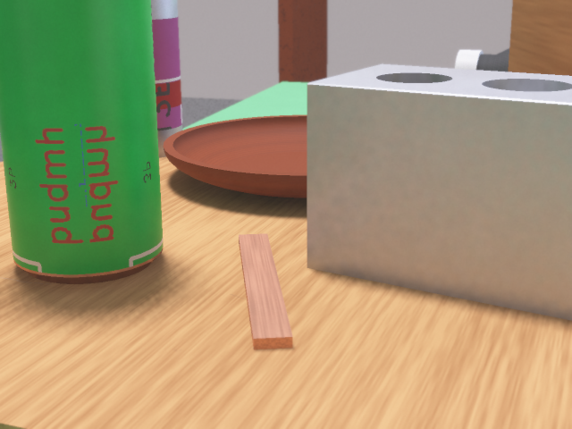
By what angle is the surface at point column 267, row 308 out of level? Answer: 0°.
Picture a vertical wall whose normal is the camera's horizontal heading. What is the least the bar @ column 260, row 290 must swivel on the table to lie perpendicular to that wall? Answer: 5°.
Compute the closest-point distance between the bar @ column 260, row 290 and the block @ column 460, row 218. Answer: 1 cm.
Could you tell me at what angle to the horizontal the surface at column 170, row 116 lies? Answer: 90°.
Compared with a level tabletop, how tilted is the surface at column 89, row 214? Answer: 90°.
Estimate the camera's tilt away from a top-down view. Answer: 73°.
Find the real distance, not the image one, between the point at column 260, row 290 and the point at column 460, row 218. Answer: 7 cm.
